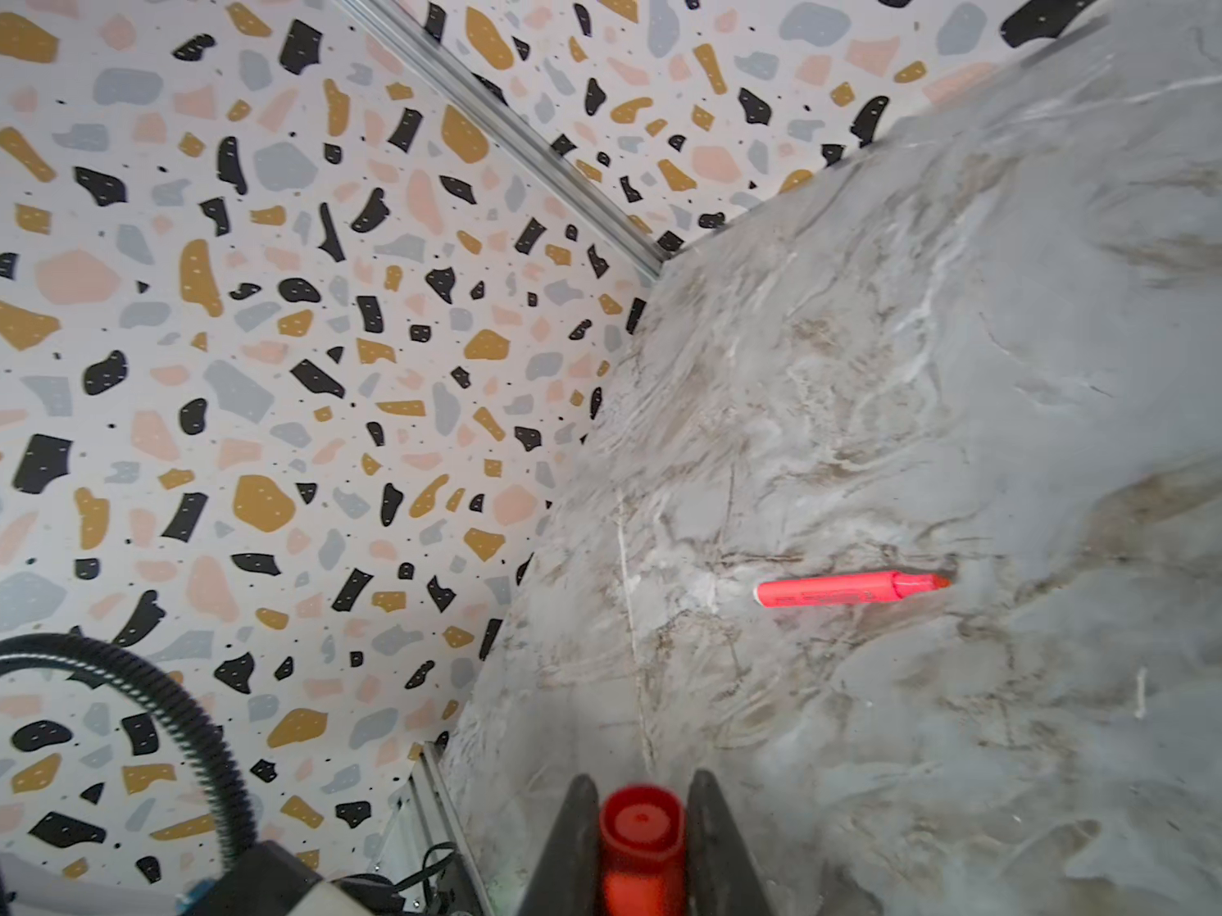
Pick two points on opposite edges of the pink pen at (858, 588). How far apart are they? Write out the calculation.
Real span ≈ 11.6 cm
Edge pixels: (755, 595), (950, 582)
Apparent span = √((950 - 755)² + (595 - 582)²) = 195 px
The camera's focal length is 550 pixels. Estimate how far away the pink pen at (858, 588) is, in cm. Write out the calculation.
Distance = focal length × real span / apparent span = 550 × 11.6 / 195 = 32.7 cm
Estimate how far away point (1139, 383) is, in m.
0.253
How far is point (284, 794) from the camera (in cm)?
65.8
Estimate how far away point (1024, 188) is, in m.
0.354
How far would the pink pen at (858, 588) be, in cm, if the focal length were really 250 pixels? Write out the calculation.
Distance = focal length × real span / apparent span = 250 × 11.6 / 195 = 14.9 cm
